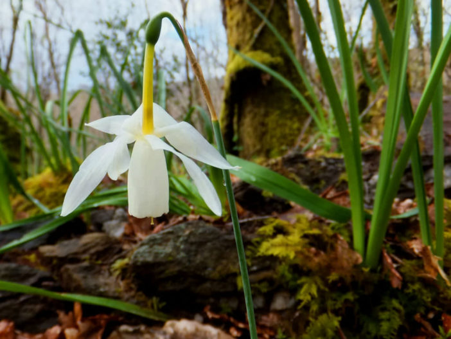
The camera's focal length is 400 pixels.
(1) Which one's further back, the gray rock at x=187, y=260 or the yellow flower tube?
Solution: the gray rock
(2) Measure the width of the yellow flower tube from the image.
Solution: 0.2 cm
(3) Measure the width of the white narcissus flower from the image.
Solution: 3.1 cm
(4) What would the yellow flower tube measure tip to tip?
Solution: 1.9 cm
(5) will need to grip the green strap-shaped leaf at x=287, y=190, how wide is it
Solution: 0.7 cm
